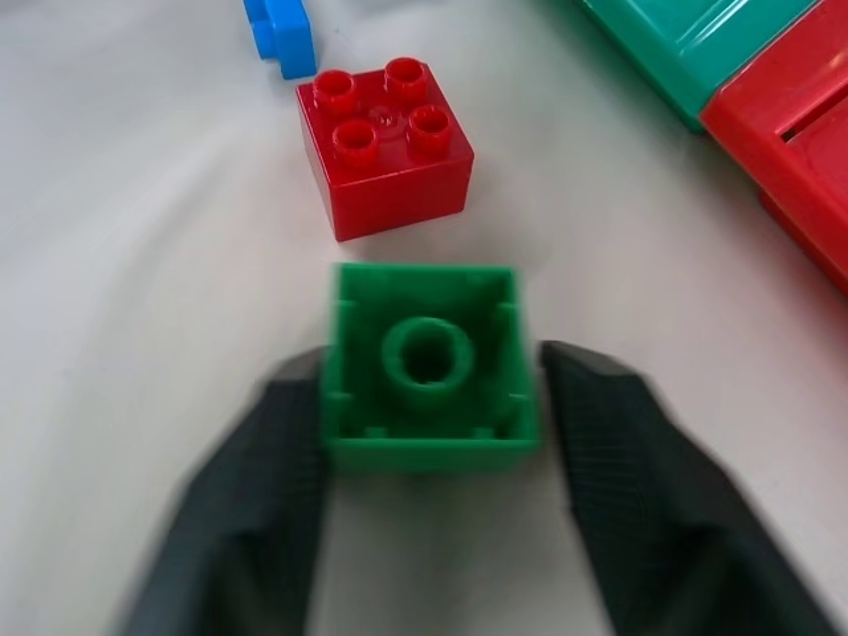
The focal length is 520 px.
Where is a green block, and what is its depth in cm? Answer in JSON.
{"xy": [428, 390], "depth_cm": 8.9}
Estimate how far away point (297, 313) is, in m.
0.110
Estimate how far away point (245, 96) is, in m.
0.138
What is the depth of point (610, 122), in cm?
14.0
